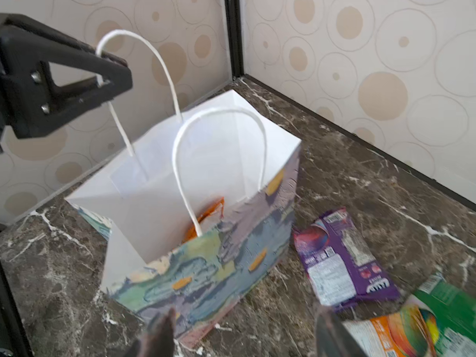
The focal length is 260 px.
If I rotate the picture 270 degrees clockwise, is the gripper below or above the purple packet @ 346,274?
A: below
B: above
A
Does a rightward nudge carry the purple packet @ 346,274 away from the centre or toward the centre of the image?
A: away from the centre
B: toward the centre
A
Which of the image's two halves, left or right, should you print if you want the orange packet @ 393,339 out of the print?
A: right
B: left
B
